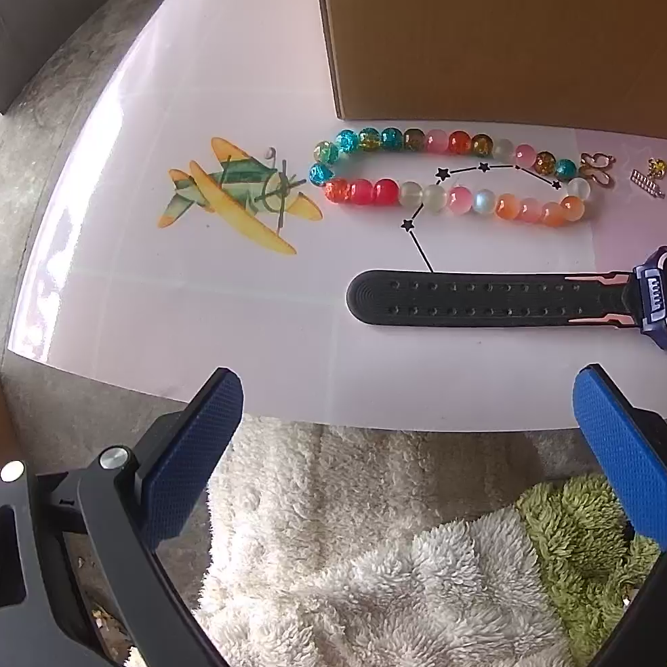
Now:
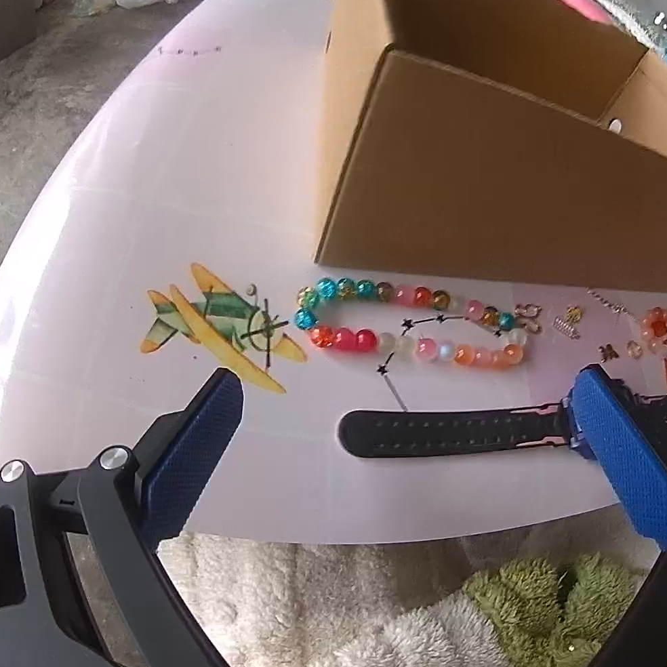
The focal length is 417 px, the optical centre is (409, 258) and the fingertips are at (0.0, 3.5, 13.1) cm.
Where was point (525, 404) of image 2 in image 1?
[586, 269]
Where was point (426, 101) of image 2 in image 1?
out of view
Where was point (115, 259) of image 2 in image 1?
[143, 149]
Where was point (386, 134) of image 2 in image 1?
out of view
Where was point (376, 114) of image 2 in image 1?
out of view
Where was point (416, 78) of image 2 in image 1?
out of view
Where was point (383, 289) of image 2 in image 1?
[411, 136]
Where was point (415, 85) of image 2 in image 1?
out of view
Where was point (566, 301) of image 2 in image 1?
[646, 153]
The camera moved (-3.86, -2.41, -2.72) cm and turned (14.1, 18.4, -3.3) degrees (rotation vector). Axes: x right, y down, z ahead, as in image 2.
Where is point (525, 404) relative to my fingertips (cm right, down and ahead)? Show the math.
Match in image 1: (586, 269)
Lens distortion: noticeable, but triangulation still works here
Without the rotation = (586, 269) rotated by (-14.1, -18.4, 3.3) degrees = (442, 376)
Shift in x = 442 - 525 = -83 px
Pixels from centre = 442 - 409 = 33 px
Depth = (focal length × move right - pixels from centre × move ahead) / shift = (417 × (-3.86) - 33 × (-2.72)) / (-83) = (-1609.62 - (-89.76)) / (-83) = -1519.86 / (-83) = 18.3 cm
Right of the camera ≈ 5.5 cm
Down from the camera ≈ 6.9 cm
Offset = (right, down, depth) - fingertips = (5.5, 6.9, 18.3) - (0.0, 3.5, 13.1) = (5.5, 3.4, 5.2) cm
Would the fingertips close on that exact spot? no
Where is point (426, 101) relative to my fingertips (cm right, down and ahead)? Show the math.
Match in image 1: out of view, so can't triangulate
Depth ≈ 12.2 cm
Right of the camera ≈ 0.5 cm
Down from the camera ≈ -4.8 cm
Offset = (right, down, depth) - fingertips = (0.5, -4.8, 12.2) - (0.0, 3.5, 13.1) = (0.5, -8.3, -0.9) cm
Would the fingertips close on that exact spot? no
